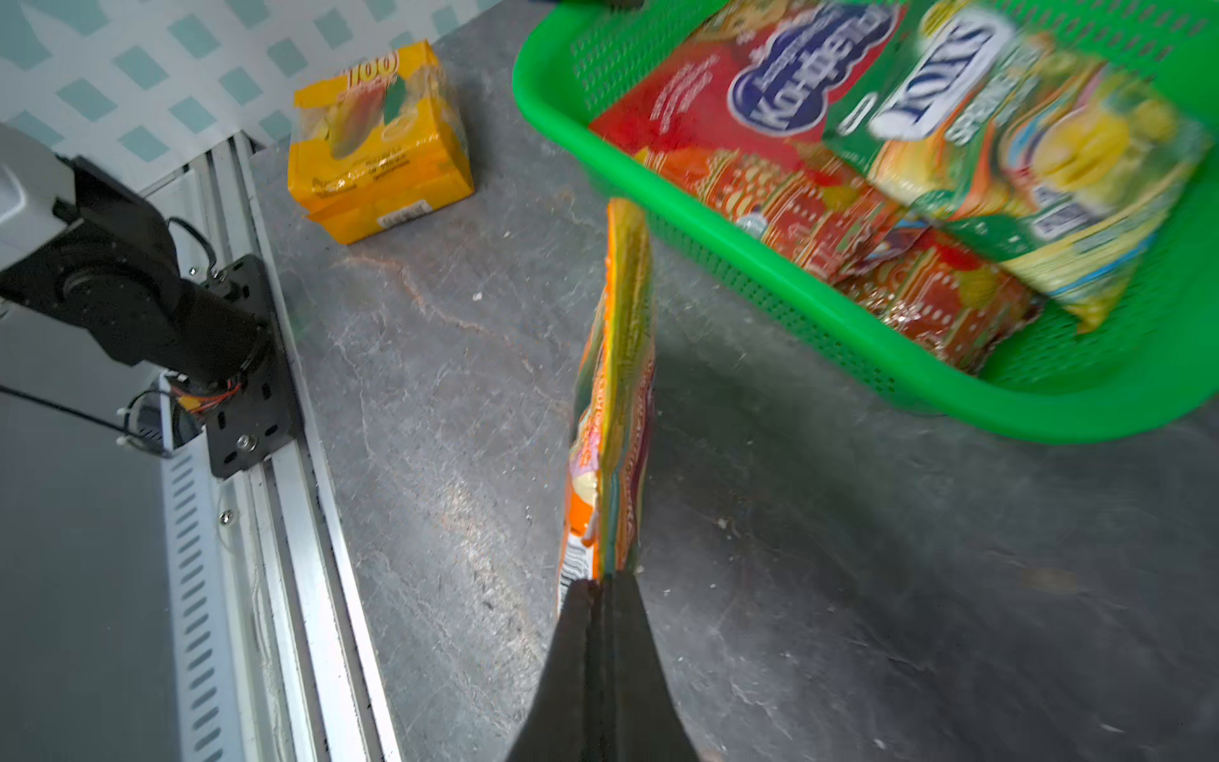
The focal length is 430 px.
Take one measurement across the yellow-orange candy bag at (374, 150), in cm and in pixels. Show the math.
Actual size ≈ 14.8 cm
Edges: (344, 73), (401, 221)
Apparent size = √((401 - 344)² + (221 - 73)²) = 159 px
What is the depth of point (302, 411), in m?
0.34
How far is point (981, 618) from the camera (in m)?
0.21
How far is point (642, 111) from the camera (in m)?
0.32
